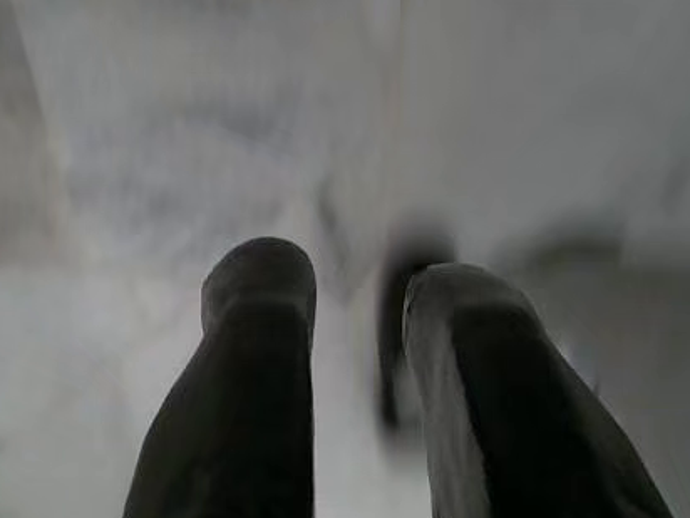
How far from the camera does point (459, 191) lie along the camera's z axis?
61.8 cm

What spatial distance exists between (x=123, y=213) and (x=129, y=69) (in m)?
0.13

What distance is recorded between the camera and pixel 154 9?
1.948ft

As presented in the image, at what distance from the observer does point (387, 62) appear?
1.984 feet

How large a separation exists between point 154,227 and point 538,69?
37.9cm

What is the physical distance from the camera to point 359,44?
1.976 feet

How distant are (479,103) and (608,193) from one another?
143 millimetres

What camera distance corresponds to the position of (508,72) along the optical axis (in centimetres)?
60.9

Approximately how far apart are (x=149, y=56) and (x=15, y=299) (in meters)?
0.26

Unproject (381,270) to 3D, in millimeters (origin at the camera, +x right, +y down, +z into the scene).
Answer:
(32, 10, 624)

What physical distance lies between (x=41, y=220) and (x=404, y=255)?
340 mm

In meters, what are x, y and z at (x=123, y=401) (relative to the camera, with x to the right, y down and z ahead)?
(-0.211, 0.134, 0.635)

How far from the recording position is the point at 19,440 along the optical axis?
637 mm

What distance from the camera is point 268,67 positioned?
60.3 cm

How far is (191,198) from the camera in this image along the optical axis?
0.61m

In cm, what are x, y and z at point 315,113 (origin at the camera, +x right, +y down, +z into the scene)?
(-2.7, -13.3, 60.8)

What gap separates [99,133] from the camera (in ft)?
1.98

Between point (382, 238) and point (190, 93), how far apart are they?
0.22 meters
